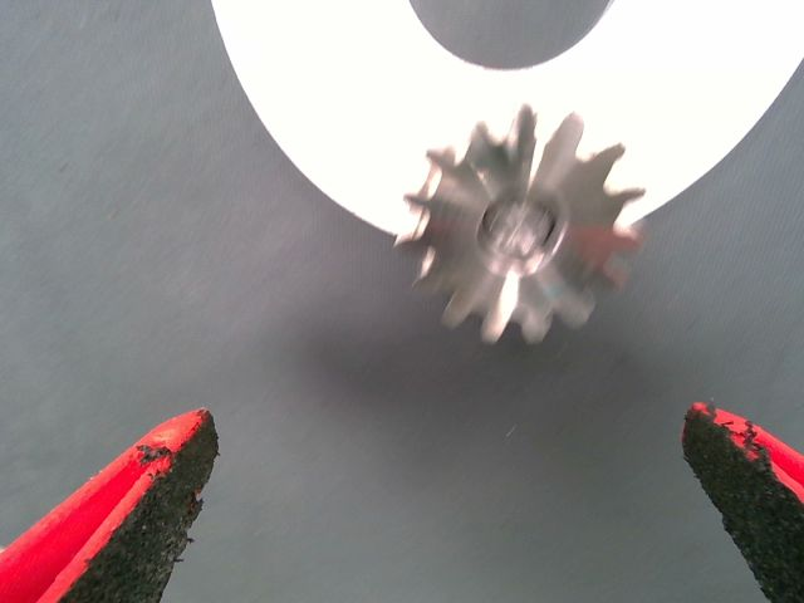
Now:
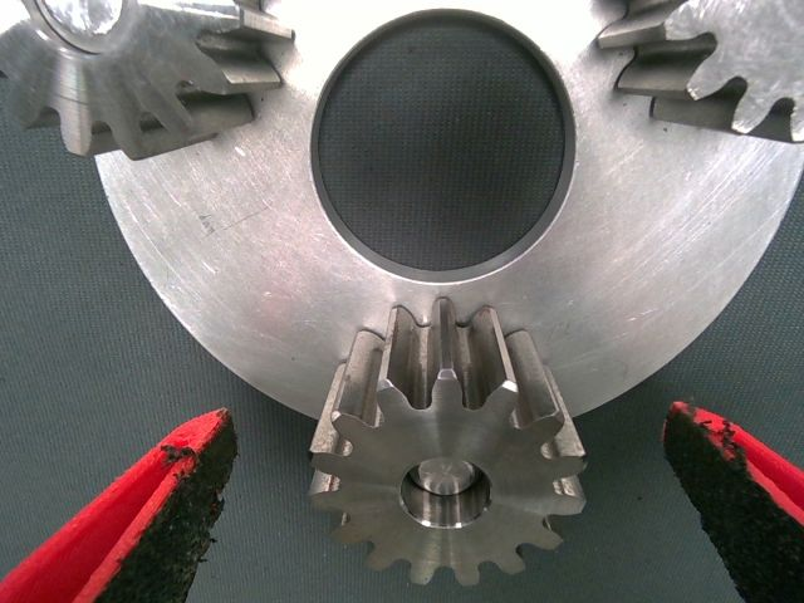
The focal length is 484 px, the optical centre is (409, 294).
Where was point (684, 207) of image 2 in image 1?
out of view
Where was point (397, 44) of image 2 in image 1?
out of view
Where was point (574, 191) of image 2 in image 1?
out of view
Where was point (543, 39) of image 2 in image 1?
out of view
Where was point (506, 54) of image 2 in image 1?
out of view
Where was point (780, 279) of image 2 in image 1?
out of view
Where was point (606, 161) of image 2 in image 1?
out of view
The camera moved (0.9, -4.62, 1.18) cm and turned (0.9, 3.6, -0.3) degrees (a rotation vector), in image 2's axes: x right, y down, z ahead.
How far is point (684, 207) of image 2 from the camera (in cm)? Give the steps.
In image 1: out of view, so can't triangulate
Estimated depth ~ 9.3 cm
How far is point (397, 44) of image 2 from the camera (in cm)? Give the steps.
In image 1: out of view, so can't triangulate
Estimated depth ~ 8.8 cm
